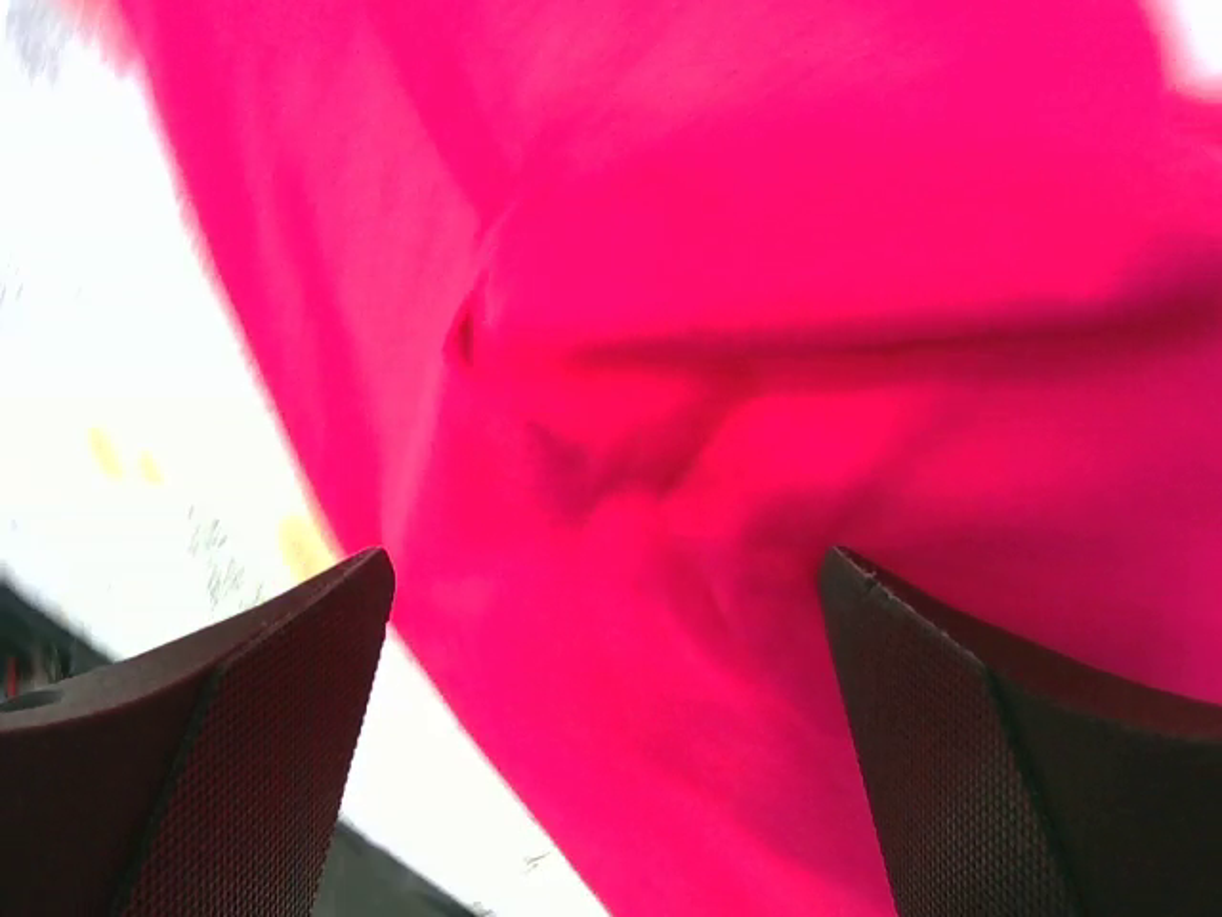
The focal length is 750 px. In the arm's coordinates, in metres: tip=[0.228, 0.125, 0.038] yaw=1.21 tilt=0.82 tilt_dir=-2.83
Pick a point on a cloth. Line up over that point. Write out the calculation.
Cloth: at (650, 572)
Going straight down, the gripper lands at: (666, 528)
Error right in the image ≈ -0.004 m
Error up in the image ≈ -0.012 m
Image right, in the arm's axes = (cos(yaw), sin(yaw)) = (cos(1.21), sin(1.21)) = (0.353, 0.936)
Image up, in the arm's axes = (-sin(yaw), cos(yaw)) = (-0.936, 0.353)
Move = error right · image right + error up · image up = -0.004 · (0.353, 0.936) + (-0.012) · (-0.936, 0.353) = (0.010, -0.008) m
Goal = tip + move = (0.228, 0.125) + (0.010, -0.008) = (0.238, 0.117) m
Length of the move = √(0.010² + (-0.008)²) = 0.013 m
Lined up before moving (within 0.02 m)? 0.013 < 0.02, so yes
